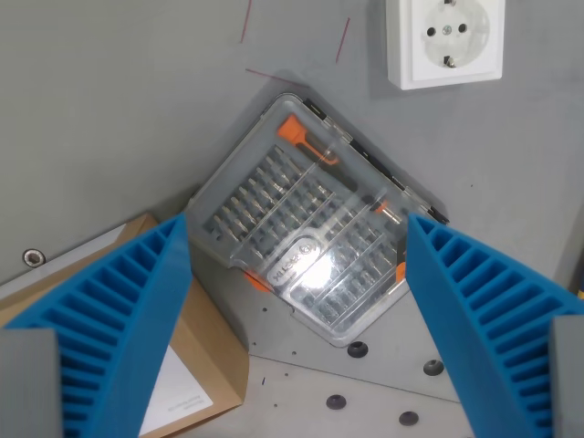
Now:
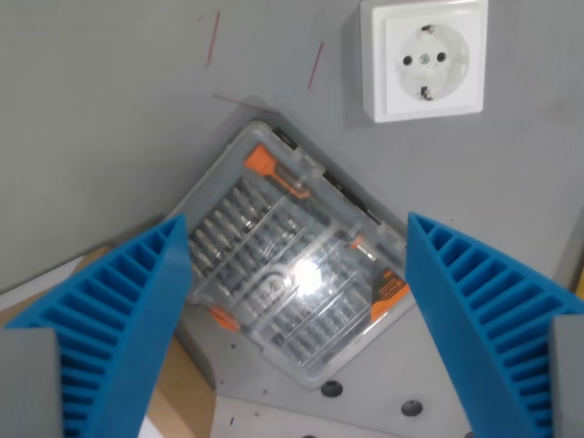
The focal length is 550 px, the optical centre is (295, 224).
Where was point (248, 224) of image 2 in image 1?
[280, 190]
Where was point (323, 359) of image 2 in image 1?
[350, 319]
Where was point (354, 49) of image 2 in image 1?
[379, 23]
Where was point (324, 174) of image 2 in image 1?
[351, 143]
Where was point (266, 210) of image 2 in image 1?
[297, 177]
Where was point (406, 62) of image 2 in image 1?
[430, 33]
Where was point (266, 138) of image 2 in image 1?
[298, 108]
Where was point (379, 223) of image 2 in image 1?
[403, 188]
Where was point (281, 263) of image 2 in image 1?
[311, 227]
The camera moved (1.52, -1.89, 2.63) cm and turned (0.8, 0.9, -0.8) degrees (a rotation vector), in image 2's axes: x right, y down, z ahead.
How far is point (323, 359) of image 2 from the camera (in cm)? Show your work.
Match in image 1: (350, 319)
Lens distortion: small
With the camera's turn undone = (350, 319) rotated by (-0.8, -0.9, 0.8) degrees = (340, 327)
Parallax in y = 327 - 359 = -32 px
Pixels from centre = 327 - 224 = 103 px
Depth = (focal length * move down - pixels from centre * move ahead) / parallax = (550 * (-1.89) - 103 * 2.63) / (-32) = (-1039.5 - 270.89) / (-32) = -1310.39 / (-32) = 40.9 cm
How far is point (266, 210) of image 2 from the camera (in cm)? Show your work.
Match in image 1: (297, 177)
Lens distortion: small
With the camera's turn undone = (297, 177) rotated by (-0.8, -0.9, 0.8) degrees = (289, 185)
Parallax in y = 185 - 210 = -25 px
Pixels from centre = 185 - 224 = -39 px
Depth = (focal length * move down - pixels from centre * move ahead) / parallax = (550 * (-1.89) - (-39) * 2.63) / (-25) = (-1039.5 - (-102.57)) / (-25) = -936.93 / (-25) = 37.5 cm
